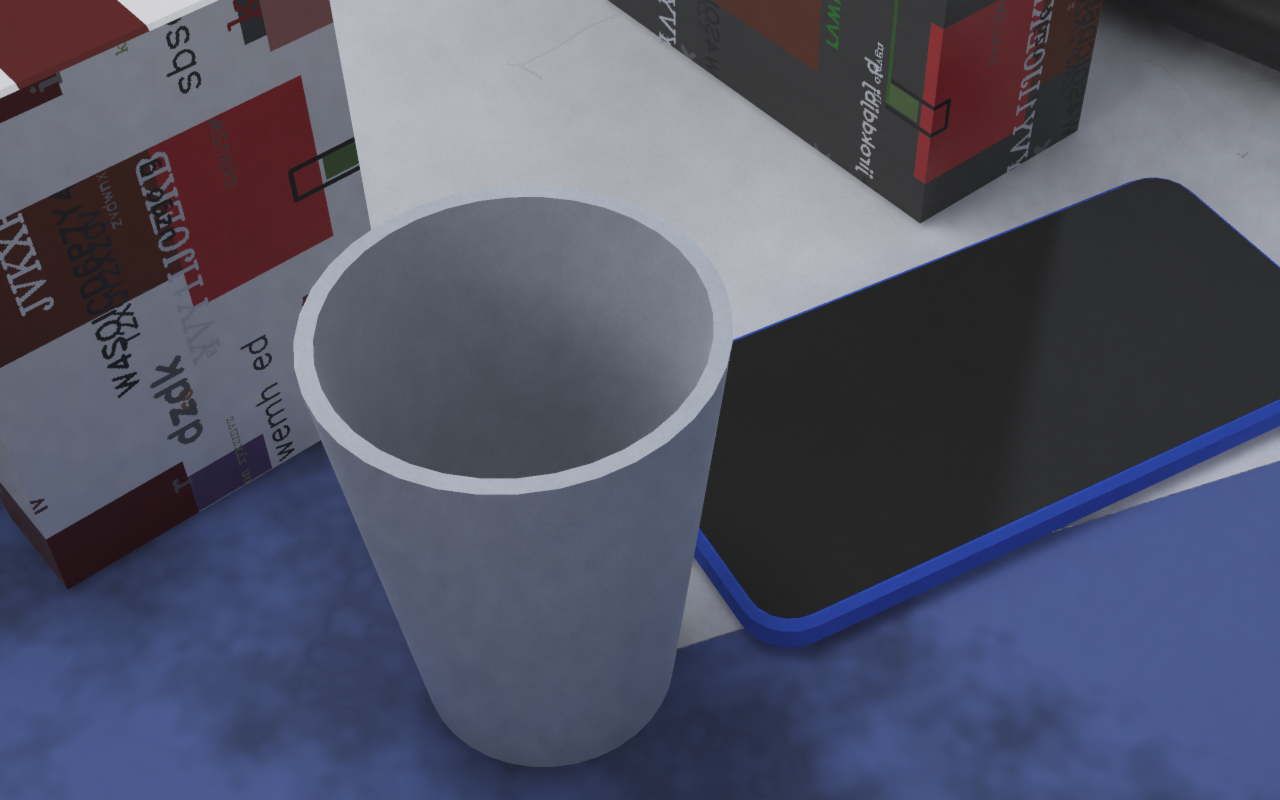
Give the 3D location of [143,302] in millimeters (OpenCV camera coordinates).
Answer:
(-90, -18, 320)

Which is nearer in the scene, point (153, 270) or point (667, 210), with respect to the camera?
point (153, 270)

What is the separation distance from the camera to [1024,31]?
398 mm

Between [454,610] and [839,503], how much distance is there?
0.329 ft

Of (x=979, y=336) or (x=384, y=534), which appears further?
(x=979, y=336)

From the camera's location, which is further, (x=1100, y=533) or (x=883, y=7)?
(x=883, y=7)

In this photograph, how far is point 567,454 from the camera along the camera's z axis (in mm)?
328

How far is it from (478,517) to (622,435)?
0.07 m

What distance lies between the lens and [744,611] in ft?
1.09

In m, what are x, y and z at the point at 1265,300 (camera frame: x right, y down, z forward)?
(0.137, -0.022, 0.385)

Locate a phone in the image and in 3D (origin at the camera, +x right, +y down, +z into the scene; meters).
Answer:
[983,405], at (0.072, 0.001, 0.366)

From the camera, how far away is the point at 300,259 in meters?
0.34

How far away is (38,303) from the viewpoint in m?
0.30

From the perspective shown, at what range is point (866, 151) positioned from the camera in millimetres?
420

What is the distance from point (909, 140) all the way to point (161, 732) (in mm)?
209

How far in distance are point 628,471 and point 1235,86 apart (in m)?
0.27

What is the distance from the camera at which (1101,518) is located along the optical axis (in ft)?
1.17

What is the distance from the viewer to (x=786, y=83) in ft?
1.42
